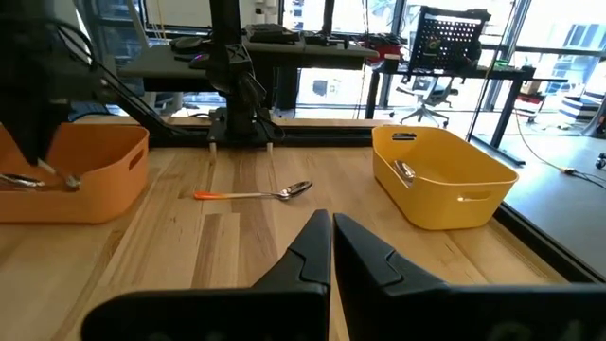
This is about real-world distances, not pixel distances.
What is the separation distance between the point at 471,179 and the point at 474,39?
215.9 cm

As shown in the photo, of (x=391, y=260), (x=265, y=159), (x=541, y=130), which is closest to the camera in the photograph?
(x=391, y=260)

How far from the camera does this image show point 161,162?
524 mm

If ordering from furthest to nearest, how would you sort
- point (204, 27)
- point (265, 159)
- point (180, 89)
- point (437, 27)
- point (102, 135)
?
point (204, 27)
point (437, 27)
point (180, 89)
point (265, 159)
point (102, 135)

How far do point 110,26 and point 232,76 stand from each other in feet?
8.376

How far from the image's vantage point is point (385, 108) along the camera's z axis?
3653mm

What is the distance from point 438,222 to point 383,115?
10.984 feet

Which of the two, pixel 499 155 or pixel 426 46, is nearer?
pixel 426 46

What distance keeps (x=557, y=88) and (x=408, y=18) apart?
2.216 m

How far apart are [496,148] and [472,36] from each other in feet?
4.621

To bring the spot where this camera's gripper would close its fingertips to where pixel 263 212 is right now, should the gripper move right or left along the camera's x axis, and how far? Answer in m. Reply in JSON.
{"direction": "left", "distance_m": 0.072}

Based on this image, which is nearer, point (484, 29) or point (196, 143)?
point (196, 143)

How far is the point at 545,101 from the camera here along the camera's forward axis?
3883 mm

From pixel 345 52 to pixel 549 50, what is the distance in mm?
4150

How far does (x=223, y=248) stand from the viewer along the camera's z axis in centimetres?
34.9

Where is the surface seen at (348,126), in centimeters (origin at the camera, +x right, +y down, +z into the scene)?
(9.2, -10.1, 70.3)

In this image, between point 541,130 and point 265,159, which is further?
point 541,130

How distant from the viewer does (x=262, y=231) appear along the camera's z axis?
38.2 cm

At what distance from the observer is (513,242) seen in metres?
0.396

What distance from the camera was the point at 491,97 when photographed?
3.585 meters

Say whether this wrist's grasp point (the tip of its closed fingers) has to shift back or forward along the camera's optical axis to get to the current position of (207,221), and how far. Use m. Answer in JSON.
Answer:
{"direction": "forward", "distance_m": 0.282}

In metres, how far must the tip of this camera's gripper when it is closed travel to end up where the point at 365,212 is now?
0.335

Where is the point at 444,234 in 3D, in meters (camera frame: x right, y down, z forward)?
(0.179, 0.084, 0.402)

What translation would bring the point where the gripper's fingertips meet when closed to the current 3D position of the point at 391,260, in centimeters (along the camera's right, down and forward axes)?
(0.8, 0.2, -4.0)

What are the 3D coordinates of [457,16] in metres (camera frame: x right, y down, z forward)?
(1.016, -1.053, 2.075)

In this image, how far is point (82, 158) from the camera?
45.3 cm

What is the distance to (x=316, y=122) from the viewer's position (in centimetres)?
77.5
